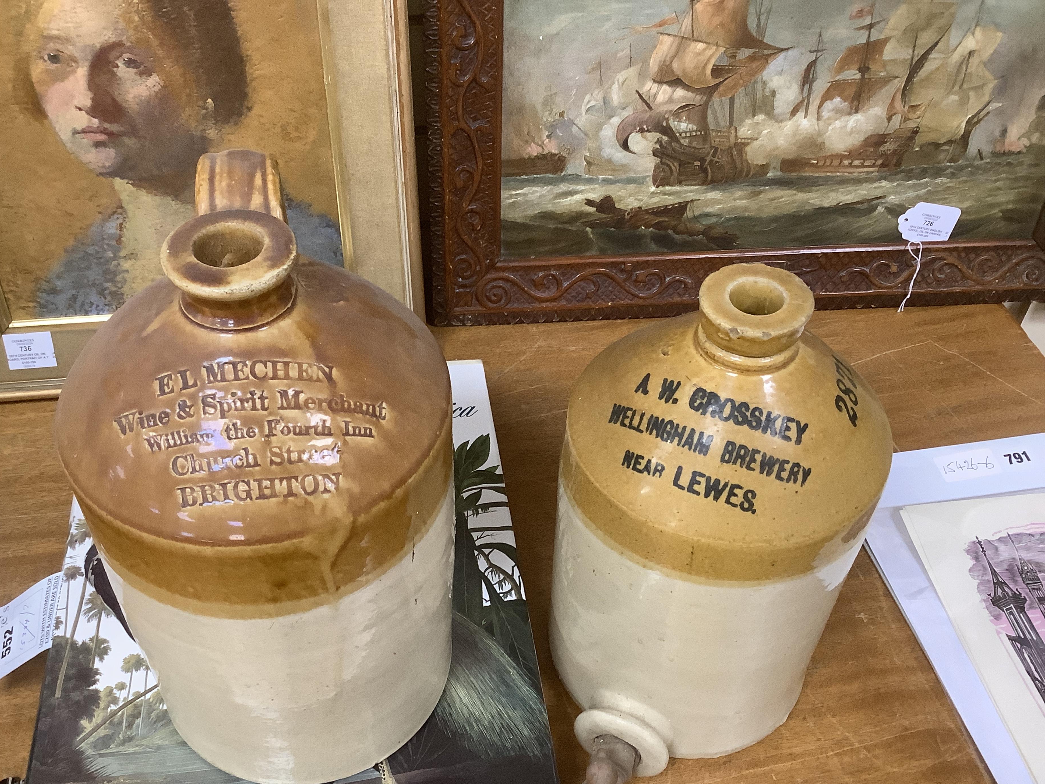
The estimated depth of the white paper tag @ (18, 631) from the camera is 897mm.
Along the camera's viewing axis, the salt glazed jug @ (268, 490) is 648mm out.
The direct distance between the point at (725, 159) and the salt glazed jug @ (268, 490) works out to 524mm.
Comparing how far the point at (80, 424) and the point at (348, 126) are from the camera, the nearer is the point at (80, 424).
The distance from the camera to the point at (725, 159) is 1027mm.
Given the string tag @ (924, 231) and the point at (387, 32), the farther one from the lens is the string tag @ (924, 231).
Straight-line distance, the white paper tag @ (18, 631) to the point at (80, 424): 276mm.
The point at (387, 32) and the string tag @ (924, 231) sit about 450mm from each other.
